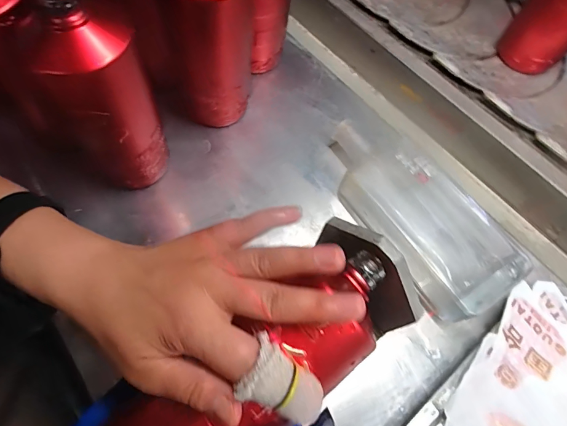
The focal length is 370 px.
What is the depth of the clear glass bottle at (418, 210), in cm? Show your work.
Opposite edges: (338, 126), (501, 302)
True span: about 24.7 cm
Span in pixels = sqrt((501 - 338)^2 + (302 - 126)^2) = 240 px
Distance from the camera = focal length * true span / span in pixels = 370 * 24.7 / 240 = 38.1 cm
